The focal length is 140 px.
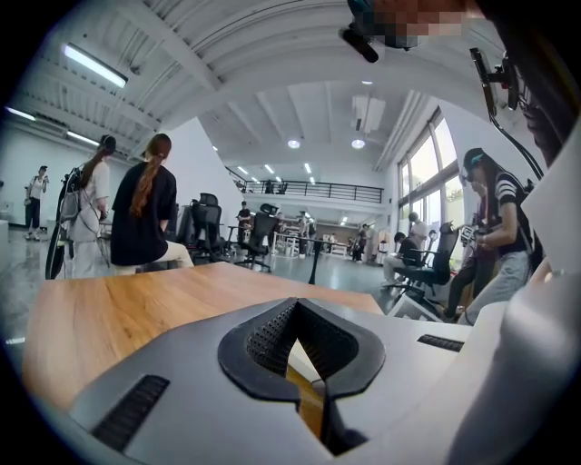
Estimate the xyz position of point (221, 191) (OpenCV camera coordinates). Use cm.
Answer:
(-246.7, -137.2, 420.6)

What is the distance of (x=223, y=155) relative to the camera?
23.691ft

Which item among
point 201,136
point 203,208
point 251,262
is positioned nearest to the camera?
point 203,208

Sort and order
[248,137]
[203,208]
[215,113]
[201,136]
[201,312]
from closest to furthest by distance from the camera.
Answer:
[201,312], [203,208], [201,136], [215,113], [248,137]

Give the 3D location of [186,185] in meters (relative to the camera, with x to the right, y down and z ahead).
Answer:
(-2.670, -1.144, 2.795)

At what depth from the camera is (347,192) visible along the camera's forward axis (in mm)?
6051

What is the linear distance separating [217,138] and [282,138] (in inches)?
143.28

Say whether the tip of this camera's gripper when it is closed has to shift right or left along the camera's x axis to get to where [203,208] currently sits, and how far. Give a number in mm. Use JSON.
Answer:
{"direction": "left", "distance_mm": 1237}

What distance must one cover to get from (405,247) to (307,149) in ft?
20.67

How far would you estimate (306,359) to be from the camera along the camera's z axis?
21.6cm

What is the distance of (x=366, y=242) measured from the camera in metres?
5.27

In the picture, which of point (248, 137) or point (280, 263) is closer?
point (280, 263)

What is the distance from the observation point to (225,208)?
4528 mm

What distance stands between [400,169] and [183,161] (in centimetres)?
745.9

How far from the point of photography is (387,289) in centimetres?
215.4

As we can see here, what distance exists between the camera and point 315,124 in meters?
5.03

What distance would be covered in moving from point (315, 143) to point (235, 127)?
4017 mm

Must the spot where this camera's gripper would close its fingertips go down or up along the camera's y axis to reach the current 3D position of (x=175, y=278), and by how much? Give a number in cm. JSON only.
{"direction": "down", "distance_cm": 14.9}

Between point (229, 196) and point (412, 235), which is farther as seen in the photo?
point (229, 196)

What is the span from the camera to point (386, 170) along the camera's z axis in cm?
543.7

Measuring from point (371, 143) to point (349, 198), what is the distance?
9.306 feet

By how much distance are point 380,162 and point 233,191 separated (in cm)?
635.6

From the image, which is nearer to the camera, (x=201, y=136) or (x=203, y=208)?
(x=203, y=208)

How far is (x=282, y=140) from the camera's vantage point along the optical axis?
6374 millimetres

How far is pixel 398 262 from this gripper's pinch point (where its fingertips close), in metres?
2.58

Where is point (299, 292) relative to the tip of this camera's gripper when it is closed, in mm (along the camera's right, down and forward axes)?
(16, 240, 512)

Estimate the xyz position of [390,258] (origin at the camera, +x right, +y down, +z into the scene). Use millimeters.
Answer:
(1707, 473, 2107)
